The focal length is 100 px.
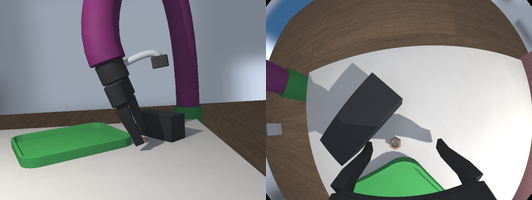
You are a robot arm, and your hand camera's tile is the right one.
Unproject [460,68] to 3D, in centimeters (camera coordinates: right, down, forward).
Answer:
(11.5, -6.0, 16.0)

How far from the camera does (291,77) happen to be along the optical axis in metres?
0.158

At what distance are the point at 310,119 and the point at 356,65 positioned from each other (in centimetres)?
15.2

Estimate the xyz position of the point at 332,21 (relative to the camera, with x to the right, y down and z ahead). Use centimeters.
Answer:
(-109.6, -129.2, 103.5)

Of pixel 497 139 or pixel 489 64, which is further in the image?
pixel 489 64

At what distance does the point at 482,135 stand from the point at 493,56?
206 millimetres

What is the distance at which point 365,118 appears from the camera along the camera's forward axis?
0.097 meters

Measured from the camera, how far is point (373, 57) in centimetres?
16.6

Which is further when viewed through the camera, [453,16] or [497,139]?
[453,16]

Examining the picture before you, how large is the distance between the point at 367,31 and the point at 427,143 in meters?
1.264

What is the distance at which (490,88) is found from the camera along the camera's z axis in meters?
0.153

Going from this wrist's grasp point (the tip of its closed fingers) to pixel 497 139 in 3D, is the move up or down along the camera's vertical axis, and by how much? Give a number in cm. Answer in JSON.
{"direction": "down", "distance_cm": 2.6}

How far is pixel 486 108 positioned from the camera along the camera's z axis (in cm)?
14.8

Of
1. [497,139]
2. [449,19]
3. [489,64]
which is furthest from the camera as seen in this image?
[449,19]

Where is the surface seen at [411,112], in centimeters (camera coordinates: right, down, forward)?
(1.8, 1.9, 15.1)

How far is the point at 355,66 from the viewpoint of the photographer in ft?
0.538

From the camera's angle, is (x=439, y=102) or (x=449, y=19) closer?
(x=439, y=102)

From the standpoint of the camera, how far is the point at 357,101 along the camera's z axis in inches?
3.91

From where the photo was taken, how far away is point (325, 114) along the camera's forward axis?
153mm

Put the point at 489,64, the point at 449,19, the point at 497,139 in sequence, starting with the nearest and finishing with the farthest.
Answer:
the point at 497,139
the point at 489,64
the point at 449,19

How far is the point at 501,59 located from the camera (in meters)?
0.164

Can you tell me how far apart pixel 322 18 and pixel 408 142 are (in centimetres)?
243.2

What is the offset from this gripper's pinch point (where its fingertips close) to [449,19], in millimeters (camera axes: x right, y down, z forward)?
(690, -1176, 845)

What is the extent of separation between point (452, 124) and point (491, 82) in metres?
0.142

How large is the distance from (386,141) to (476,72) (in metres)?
0.215

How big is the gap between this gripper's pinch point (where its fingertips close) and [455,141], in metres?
0.088
